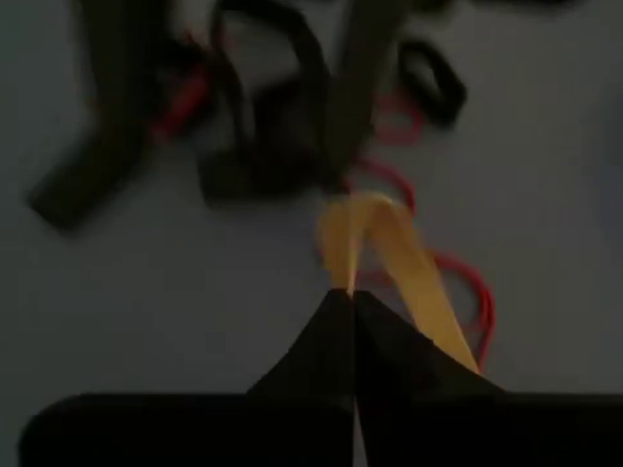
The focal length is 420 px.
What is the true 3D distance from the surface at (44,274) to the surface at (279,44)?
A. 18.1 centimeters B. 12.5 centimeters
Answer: A. 18.1 centimeters
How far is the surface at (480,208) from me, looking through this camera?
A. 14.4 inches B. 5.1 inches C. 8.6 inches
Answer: C. 8.6 inches
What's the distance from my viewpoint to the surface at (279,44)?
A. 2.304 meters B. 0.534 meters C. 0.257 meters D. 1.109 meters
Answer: C. 0.257 meters
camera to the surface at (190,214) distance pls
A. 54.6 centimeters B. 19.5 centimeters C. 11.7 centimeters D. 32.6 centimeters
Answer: B. 19.5 centimeters
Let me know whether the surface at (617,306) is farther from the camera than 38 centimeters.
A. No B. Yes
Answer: A. No
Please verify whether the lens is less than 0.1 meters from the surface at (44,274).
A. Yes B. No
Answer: B. No
